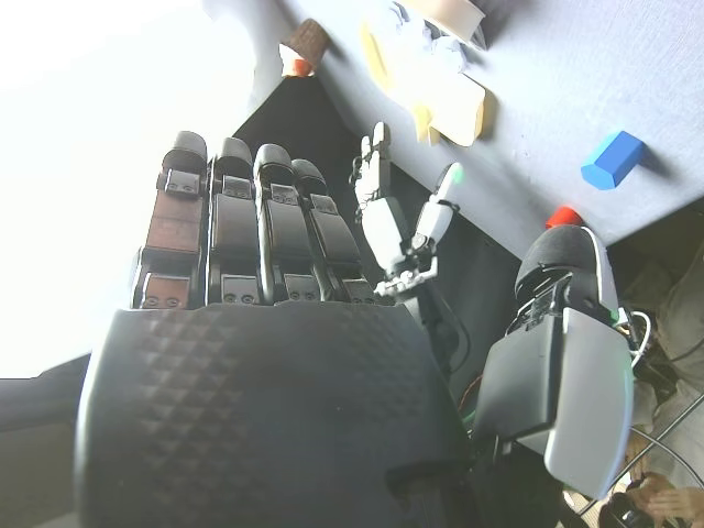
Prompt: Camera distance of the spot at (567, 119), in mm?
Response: 328mm

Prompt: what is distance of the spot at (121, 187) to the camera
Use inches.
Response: 24.7in

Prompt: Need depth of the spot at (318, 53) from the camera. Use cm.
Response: 54.2cm

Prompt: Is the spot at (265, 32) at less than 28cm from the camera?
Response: no

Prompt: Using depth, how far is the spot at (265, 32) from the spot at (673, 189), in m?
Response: 0.652m

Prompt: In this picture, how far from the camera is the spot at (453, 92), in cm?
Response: 41.2cm

